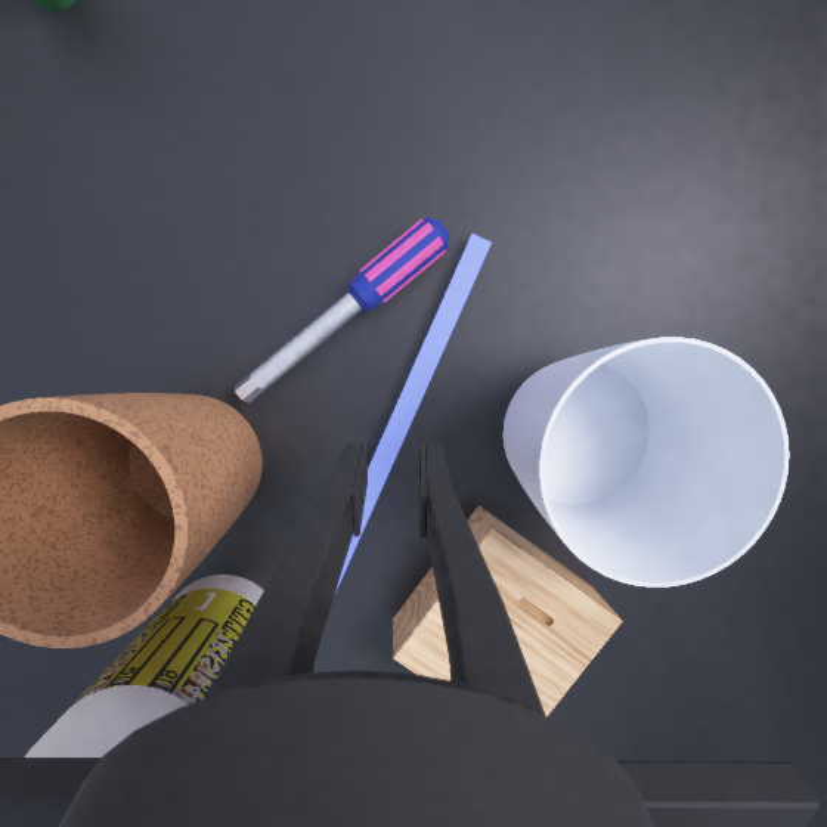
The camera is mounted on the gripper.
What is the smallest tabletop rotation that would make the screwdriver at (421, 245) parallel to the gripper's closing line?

40 degrees.

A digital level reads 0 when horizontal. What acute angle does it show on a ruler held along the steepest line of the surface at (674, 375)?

86 degrees.

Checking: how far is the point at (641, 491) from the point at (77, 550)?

23.8 cm.

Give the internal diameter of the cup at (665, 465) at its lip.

8.1 cm.

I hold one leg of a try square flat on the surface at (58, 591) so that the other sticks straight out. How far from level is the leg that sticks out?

1 degree.

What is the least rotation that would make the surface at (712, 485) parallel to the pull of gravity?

4 degrees.

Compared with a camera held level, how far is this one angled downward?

84 degrees.

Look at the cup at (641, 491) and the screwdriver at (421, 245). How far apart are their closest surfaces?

6.9 cm.

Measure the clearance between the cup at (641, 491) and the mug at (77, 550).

10.8 cm.

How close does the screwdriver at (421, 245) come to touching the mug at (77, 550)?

0.8 cm.

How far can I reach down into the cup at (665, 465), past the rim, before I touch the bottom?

7.4 cm.

